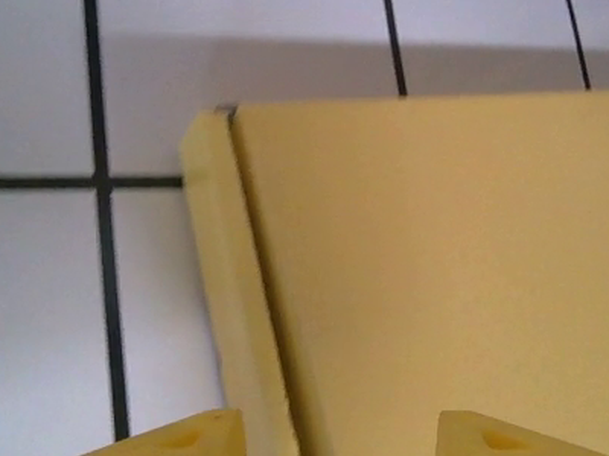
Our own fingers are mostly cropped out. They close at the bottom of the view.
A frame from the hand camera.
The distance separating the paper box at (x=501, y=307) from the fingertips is 82mm.
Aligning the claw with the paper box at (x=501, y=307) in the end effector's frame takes 44mm to the right and 21mm down.
